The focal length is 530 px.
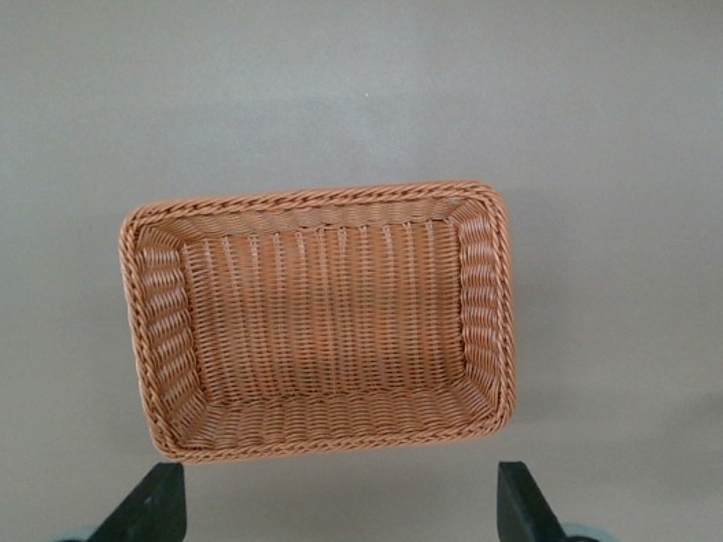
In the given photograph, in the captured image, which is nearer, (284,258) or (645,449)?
(284,258)

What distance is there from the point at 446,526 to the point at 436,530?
12 mm

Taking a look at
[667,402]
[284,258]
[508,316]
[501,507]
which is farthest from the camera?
[667,402]

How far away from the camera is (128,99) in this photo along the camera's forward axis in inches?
19.82

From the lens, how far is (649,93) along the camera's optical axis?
0.518 m

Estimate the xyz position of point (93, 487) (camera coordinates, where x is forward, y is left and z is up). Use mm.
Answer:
(559, 280, -227)

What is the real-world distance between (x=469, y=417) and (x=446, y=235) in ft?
0.587

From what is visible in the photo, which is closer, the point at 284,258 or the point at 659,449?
the point at 284,258

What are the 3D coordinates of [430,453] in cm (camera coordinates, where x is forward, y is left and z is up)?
(56.6, -7.4, -19.6)

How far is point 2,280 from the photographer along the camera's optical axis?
524 millimetres

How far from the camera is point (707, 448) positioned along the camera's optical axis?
57.7 centimetres

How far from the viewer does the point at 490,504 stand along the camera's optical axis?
57.8 centimetres

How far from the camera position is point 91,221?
51.9cm

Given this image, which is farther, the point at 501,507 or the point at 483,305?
the point at 483,305

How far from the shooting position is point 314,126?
512 millimetres

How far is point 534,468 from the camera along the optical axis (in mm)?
573

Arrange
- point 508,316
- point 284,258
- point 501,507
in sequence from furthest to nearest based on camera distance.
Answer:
point 284,258, point 508,316, point 501,507

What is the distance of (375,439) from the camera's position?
49.3 cm

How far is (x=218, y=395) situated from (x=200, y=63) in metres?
0.326

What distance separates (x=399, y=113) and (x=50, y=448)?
0.491 m

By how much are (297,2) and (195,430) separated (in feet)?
1.372

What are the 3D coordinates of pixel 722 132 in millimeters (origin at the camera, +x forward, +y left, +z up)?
(526, -366, 141)

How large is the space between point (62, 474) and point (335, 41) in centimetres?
51.7
